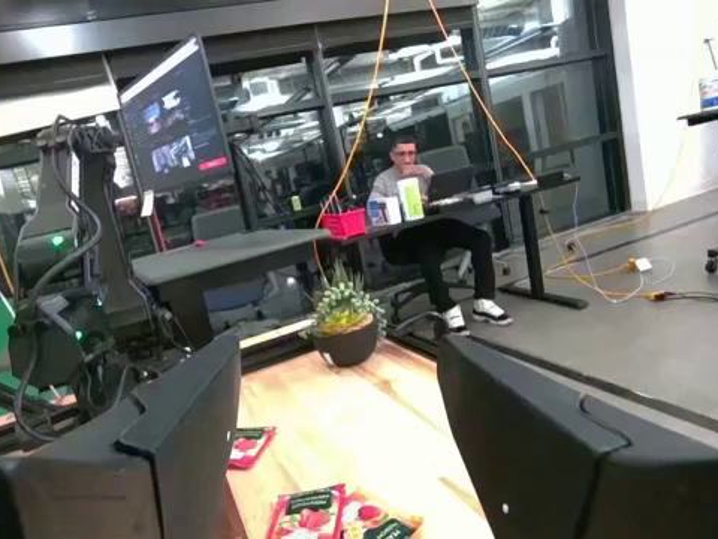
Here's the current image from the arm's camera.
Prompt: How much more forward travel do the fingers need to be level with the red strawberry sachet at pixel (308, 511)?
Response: 21.1 centimetres

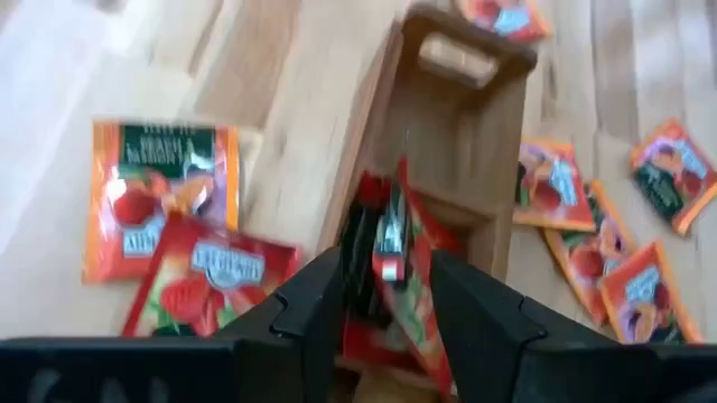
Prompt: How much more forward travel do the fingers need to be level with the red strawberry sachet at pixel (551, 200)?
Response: 11.7 centimetres

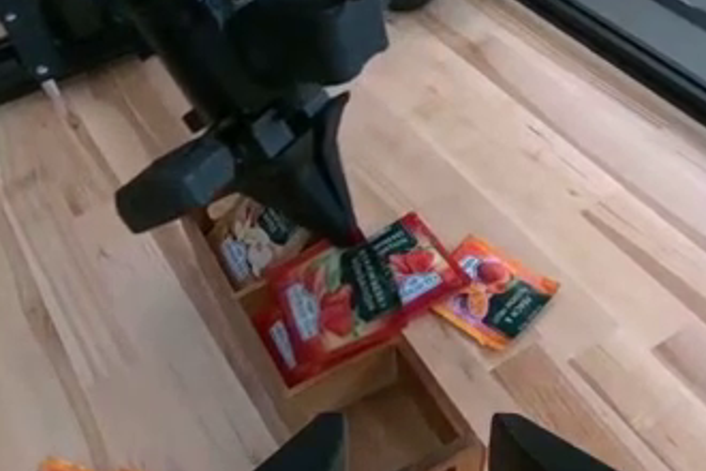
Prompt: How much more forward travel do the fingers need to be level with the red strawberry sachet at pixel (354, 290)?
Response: 29.0 centimetres

